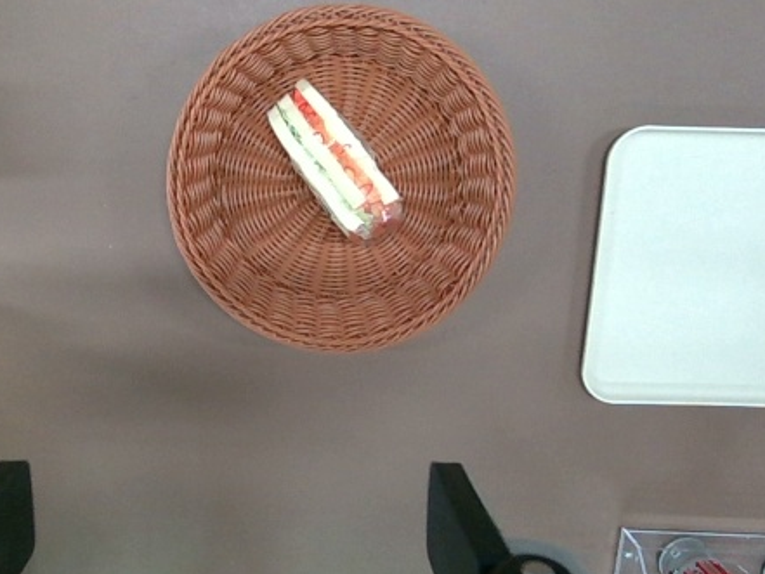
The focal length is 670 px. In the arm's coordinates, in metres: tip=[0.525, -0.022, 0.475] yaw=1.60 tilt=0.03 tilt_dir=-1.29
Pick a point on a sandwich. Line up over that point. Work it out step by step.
Sandwich: at (332, 156)
Going straight down, the gripper lands at: (285, 226)
Gap right in the picture: about 0.039 m
Gap up in the picture: about 0.066 m
Picture right, in the arm's axes = (cos(yaw), sin(yaw)) = (cos(1.60), sin(1.60)) = (-0.029, 1.000)
Picture up, in the arm's axes = (-sin(yaw), cos(yaw)) = (-1.000, -0.029)
Move = gap right * picture right + gap up * picture up = 0.039 * (-0.029, 1.000) + 0.066 * (-1.000, -0.029) = (-0.067, 0.037) m
Goal = tip + move = (0.525, -0.022) + (-0.067, 0.037) = (0.458, 0.015) m
Distance to move = sqrt((-0.067)^2 + 0.037^2) = 0.077 m
Already lined up (within 0.02 m)? 0.077 >= 0.02, so no
